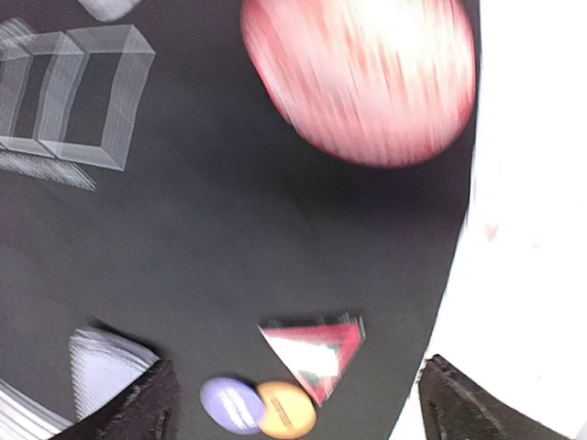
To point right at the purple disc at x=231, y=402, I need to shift 48 millimetres to the left and 122 millimetres down.
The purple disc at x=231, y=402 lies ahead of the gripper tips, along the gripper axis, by 62 millimetres.
